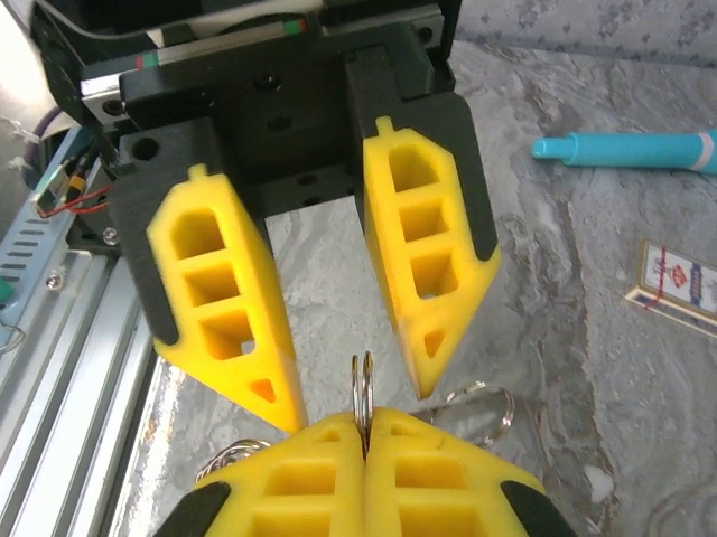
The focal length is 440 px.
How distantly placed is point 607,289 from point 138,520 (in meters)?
0.38

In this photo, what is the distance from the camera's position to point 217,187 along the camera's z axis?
0.320 ft

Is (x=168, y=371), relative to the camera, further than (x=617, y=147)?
No

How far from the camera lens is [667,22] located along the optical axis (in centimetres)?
59.2

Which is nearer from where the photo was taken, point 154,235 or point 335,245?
point 154,235

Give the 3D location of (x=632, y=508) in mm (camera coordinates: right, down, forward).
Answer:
(171, 151, 272)

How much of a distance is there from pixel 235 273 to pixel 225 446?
0.21 meters

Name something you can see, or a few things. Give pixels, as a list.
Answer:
- thin silvery keyring (362, 392)

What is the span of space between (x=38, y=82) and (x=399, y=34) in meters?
0.47

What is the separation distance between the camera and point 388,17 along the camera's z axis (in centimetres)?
11.0

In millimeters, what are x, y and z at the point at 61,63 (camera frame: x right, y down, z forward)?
(-183, -126, 266)

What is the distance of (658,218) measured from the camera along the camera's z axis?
0.42 metres

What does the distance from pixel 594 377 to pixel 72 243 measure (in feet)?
1.32

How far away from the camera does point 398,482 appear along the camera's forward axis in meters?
0.07

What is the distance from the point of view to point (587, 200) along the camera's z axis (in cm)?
42.3

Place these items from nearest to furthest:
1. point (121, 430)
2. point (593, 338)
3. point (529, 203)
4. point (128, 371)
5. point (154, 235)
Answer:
point (154, 235) < point (121, 430) < point (128, 371) < point (593, 338) < point (529, 203)

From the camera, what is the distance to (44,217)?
32.8 centimetres

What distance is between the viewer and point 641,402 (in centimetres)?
31.2
